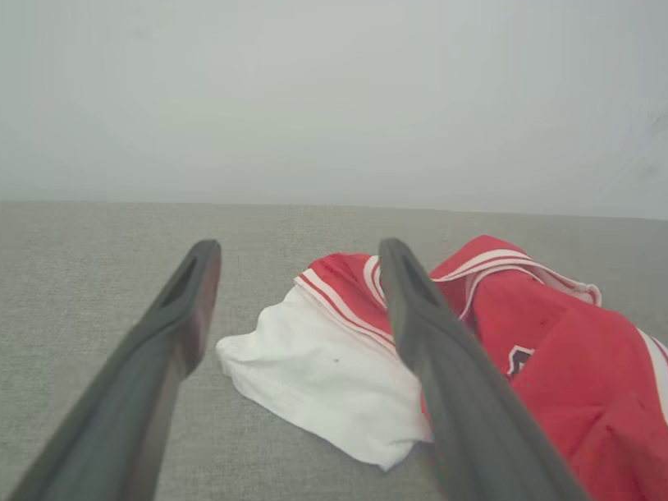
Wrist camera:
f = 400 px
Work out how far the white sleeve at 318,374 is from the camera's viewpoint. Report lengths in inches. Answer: The white sleeve at 318,374 appears at a camera distance of 9.0 in.
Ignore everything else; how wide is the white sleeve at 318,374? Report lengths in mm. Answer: The white sleeve at 318,374 is approximately 64 mm in width.
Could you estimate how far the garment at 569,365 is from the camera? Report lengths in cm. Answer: The garment at 569,365 sits 19.3 cm from the camera.
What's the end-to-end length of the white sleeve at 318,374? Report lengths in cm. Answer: Measured end to end, the white sleeve at 318,374 is approximately 10.8 cm.
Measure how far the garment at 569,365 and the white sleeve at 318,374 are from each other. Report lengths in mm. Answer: The white sleeve at 318,374 lies at a distance from the garment at 569,365 of about 129 mm.
